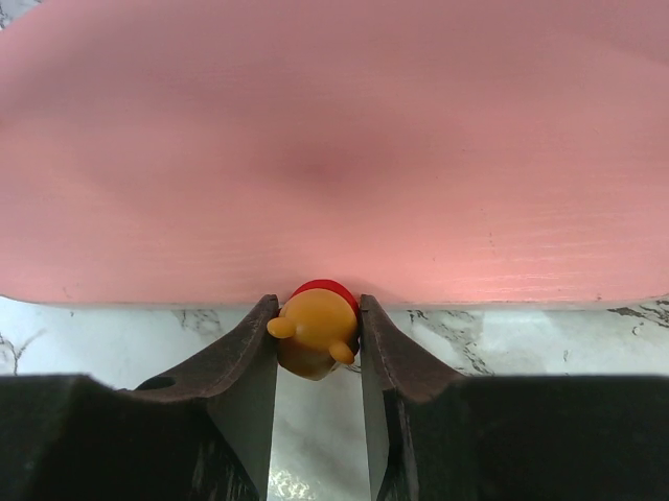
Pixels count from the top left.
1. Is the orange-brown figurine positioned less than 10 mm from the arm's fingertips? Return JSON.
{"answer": false}
